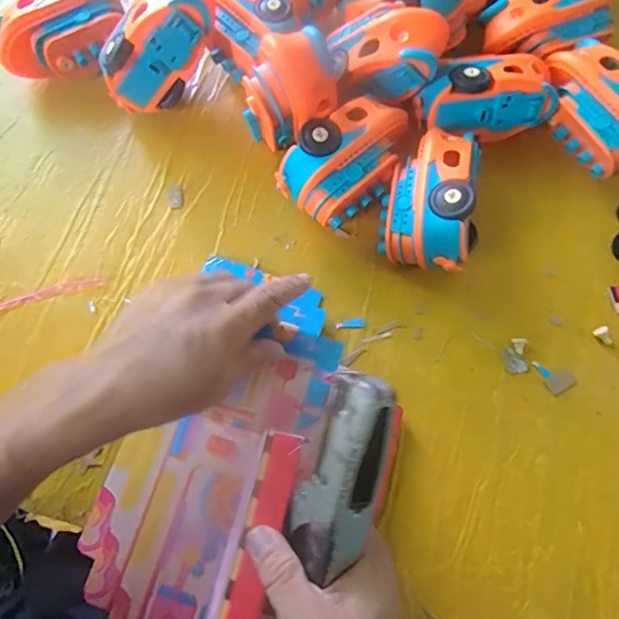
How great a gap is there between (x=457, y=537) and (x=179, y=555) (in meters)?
0.217

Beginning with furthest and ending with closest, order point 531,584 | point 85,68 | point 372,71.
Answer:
point 85,68 → point 372,71 → point 531,584

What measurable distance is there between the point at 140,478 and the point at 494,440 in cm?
29.7

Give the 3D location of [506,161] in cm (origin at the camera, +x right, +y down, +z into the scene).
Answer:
(20.8, -15.6, 50.1)

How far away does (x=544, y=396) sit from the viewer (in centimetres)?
41.9

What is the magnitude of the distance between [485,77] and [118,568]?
20.38 inches

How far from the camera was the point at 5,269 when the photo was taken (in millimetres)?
459

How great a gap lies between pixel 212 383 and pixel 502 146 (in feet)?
1.315

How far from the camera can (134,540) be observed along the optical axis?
1.191 ft

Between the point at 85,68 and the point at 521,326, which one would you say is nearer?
the point at 521,326

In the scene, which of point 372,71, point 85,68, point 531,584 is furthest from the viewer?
point 85,68

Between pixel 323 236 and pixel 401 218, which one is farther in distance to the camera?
pixel 323 236

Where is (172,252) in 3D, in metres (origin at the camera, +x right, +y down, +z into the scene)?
(-0.135, -0.056, 0.465)

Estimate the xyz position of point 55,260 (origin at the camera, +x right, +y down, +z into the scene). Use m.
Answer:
(-0.245, -0.047, 0.457)

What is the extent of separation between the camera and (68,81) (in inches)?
20.27

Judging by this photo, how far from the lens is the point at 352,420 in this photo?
0.789 feet

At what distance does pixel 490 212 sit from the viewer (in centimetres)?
47.9

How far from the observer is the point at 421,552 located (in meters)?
0.379

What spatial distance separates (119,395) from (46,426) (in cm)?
4.3

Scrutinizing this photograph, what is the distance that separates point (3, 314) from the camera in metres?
0.444

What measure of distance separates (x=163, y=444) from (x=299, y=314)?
15.8 cm

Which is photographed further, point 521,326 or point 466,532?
point 521,326

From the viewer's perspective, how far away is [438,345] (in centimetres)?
43.0
